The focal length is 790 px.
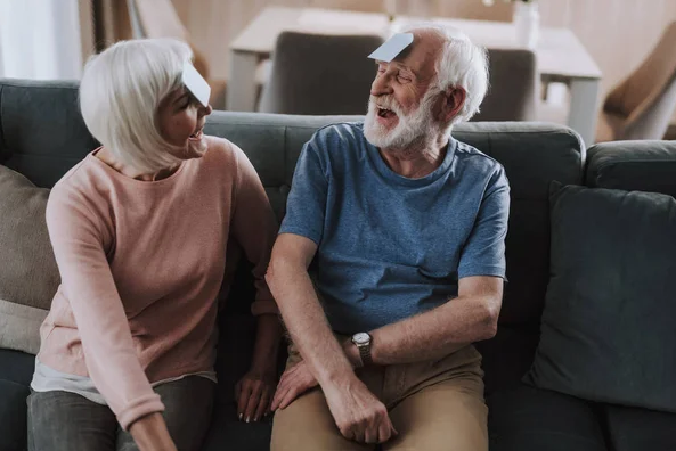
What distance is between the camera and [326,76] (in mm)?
2676

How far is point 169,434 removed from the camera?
141 cm

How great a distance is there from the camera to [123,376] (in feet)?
4.46

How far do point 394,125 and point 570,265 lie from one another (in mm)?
494

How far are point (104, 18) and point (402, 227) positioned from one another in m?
2.91

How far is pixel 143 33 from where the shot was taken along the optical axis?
3400 millimetres

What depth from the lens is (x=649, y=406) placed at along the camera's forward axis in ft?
5.32

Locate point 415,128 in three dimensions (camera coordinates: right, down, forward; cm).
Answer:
(15, -19, 158)

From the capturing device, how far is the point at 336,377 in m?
1.47

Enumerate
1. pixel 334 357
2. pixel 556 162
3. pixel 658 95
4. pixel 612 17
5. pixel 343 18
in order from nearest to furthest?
1. pixel 334 357
2. pixel 556 162
3. pixel 658 95
4. pixel 343 18
5. pixel 612 17

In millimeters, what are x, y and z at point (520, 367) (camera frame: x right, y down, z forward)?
(412, 320, 1784)

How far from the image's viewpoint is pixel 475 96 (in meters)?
1.63

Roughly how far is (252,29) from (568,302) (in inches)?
83.9

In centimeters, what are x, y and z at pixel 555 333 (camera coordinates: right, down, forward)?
(47, 23, 170)

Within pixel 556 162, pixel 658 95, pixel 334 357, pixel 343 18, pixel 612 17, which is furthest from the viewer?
pixel 612 17

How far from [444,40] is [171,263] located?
27.2 inches

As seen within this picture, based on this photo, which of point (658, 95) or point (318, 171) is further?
point (658, 95)

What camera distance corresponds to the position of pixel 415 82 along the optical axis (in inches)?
61.8

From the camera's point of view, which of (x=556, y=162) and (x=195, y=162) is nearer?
(x=195, y=162)

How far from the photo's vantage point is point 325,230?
1.62 metres

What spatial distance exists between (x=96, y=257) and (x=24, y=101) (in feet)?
2.14

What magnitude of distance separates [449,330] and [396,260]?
0.62 ft

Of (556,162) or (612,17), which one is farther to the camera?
(612,17)
